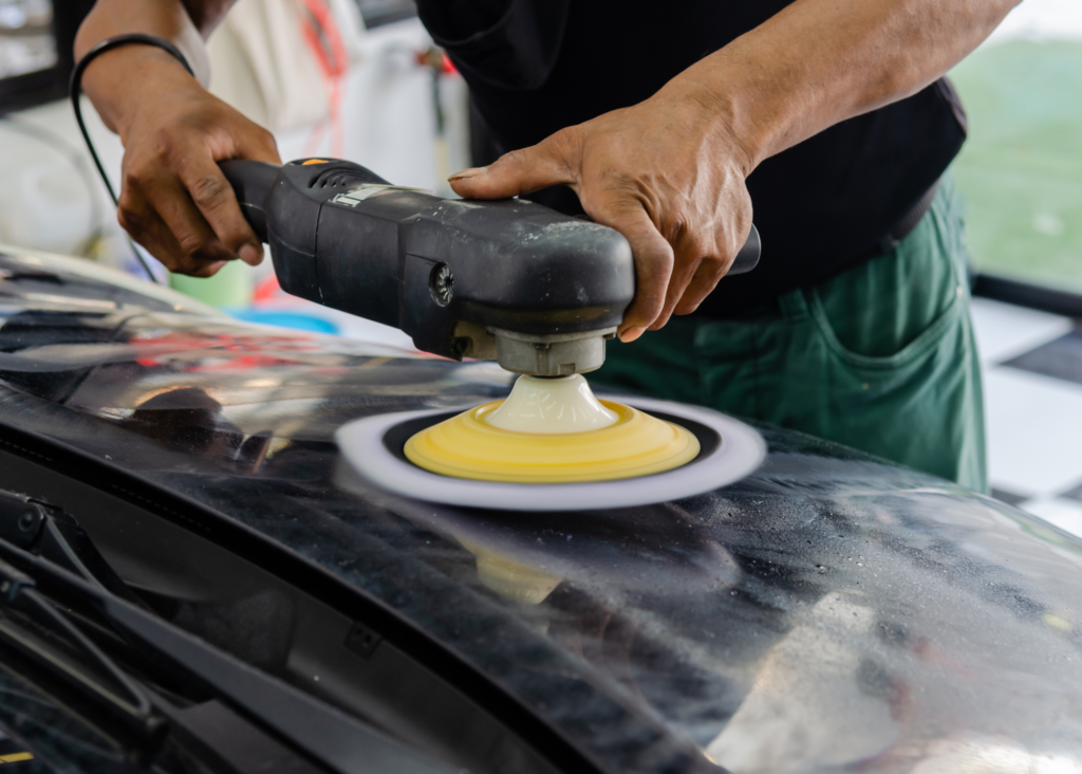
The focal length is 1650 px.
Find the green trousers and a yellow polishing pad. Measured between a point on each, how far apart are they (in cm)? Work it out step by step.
Green trousers: at (844, 356), depth ≈ 119.2 cm
Yellow polishing pad: at (552, 448), depth ≈ 86.7 cm
Offset across the image ≈ 22.0 cm
Depth offset = 119.2 − 86.7 = 32.5 cm
Total distance = √(offset across the image² + depth offset²) = √(22.0² + 32.5²) = 39.2 cm
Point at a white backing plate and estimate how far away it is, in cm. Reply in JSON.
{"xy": [555, 497], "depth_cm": 82.1}
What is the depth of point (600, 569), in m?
0.748
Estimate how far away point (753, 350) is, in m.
1.197
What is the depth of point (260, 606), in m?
0.748
